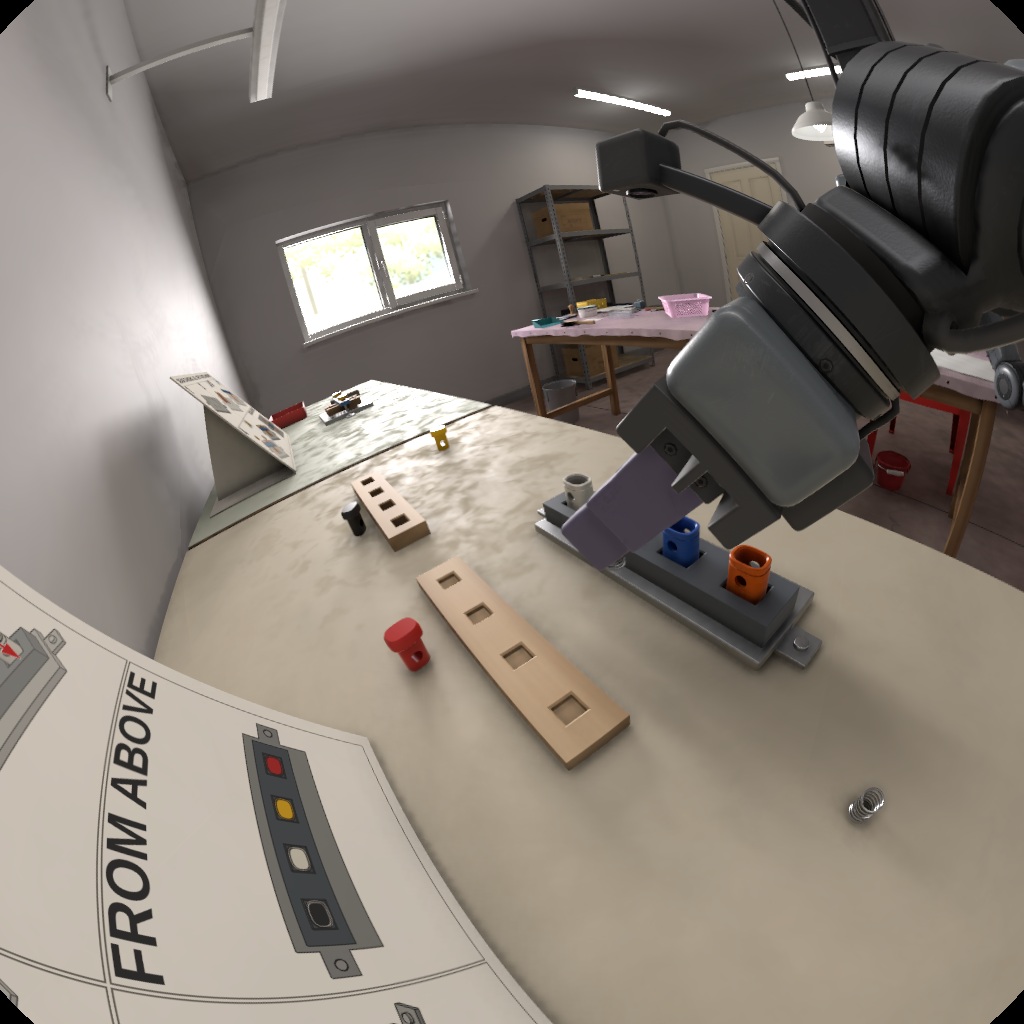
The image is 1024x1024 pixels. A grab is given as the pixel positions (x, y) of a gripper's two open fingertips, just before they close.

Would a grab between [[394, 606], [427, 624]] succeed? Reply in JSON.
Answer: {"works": false, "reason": "misses"}

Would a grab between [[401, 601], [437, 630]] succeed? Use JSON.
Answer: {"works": false, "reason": "misses"}

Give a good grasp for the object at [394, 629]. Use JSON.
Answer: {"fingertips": [[386, 672], [445, 641]]}

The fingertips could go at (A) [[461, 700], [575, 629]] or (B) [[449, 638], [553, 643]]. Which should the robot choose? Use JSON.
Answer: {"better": "A", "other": "blocked"}

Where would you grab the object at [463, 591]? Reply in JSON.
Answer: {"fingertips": [[457, 666], [538, 617]]}

